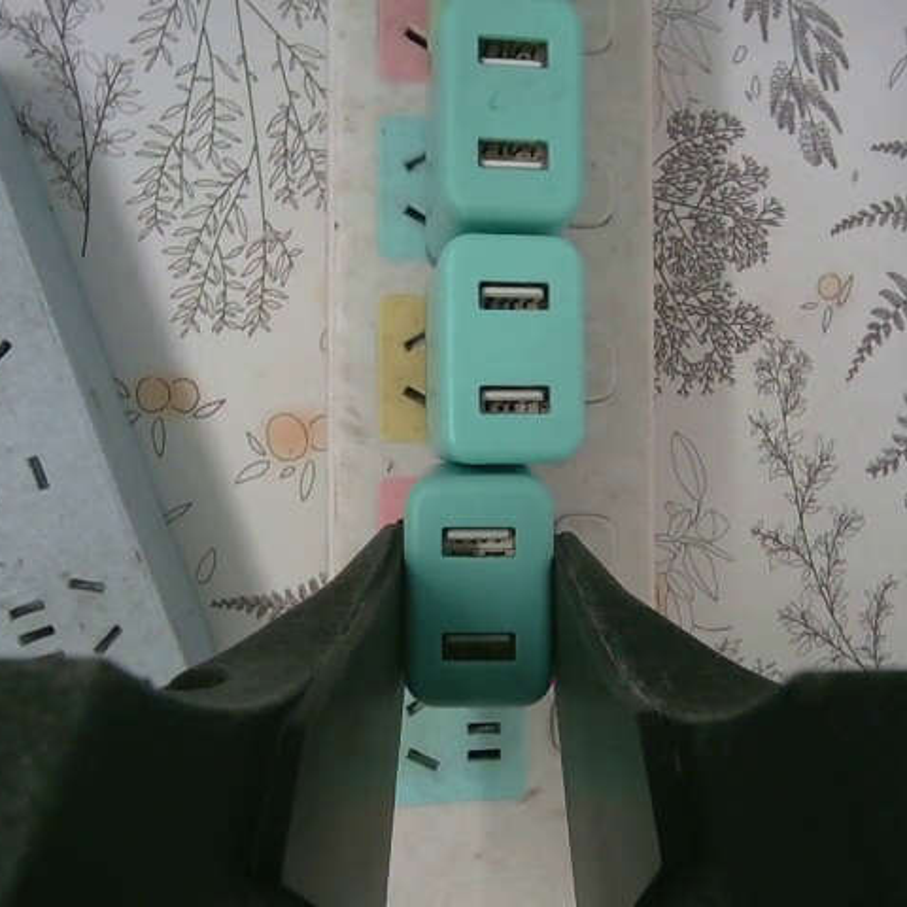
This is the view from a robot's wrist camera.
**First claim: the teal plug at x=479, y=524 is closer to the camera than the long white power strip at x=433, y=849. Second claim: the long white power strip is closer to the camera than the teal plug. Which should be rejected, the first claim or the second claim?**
The first claim.

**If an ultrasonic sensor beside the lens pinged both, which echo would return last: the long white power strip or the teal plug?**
The teal plug.

